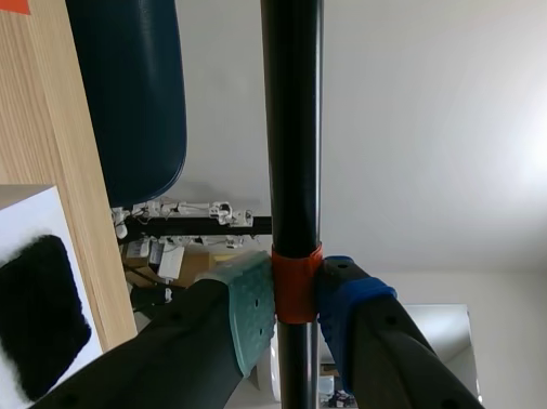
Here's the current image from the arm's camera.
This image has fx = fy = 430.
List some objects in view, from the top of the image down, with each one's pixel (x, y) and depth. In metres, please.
dark blue chair: [128, 51]; 0.501 m
white box: [171, 258]; 2.621 m
cardboard box: [130, 259]; 2.607 m
cardboard box: [194, 264]; 2.664 m

